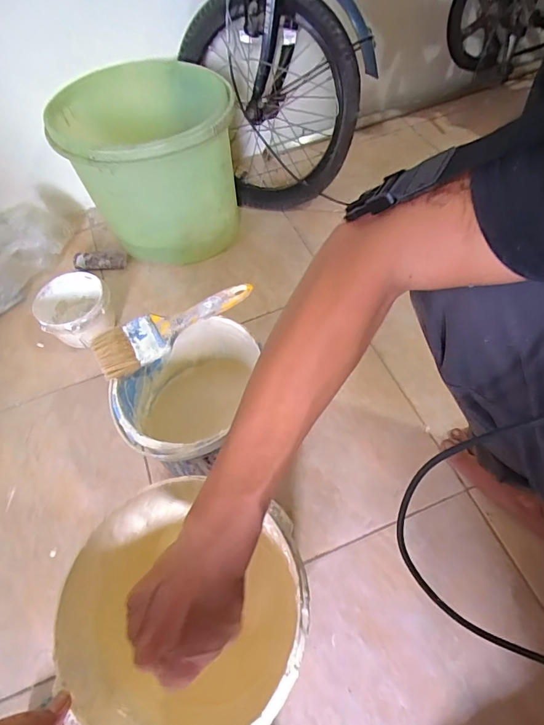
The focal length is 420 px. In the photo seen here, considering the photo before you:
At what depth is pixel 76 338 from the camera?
2.194 feet

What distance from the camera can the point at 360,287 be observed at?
280mm

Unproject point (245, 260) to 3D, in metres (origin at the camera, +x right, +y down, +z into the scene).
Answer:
(-0.050, -0.195, 0.809)

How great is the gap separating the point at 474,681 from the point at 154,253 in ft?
2.505

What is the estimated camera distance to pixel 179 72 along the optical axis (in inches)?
27.99

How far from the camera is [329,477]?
57.3 cm

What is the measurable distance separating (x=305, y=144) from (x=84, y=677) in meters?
0.955

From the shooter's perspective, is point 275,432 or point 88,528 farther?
point 88,528

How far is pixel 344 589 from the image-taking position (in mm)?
506

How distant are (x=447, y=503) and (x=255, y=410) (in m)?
0.359

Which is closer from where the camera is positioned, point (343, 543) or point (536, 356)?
point (536, 356)

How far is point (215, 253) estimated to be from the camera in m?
0.804

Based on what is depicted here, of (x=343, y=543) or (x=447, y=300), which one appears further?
(x=343, y=543)

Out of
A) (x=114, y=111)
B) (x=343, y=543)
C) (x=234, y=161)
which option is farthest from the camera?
(x=234, y=161)

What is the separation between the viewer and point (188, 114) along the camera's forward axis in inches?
30.12

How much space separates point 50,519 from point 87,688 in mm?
283

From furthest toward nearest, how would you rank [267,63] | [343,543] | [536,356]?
[267,63], [343,543], [536,356]

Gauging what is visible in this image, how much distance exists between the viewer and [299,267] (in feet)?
2.536

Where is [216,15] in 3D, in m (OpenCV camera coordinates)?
(-0.088, -0.558, 0.681)

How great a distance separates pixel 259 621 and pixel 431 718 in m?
0.200

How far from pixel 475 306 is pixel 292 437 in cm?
14.8

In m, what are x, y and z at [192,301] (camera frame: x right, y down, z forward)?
(-0.147, -0.112, 0.787)

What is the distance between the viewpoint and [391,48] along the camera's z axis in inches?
33.23
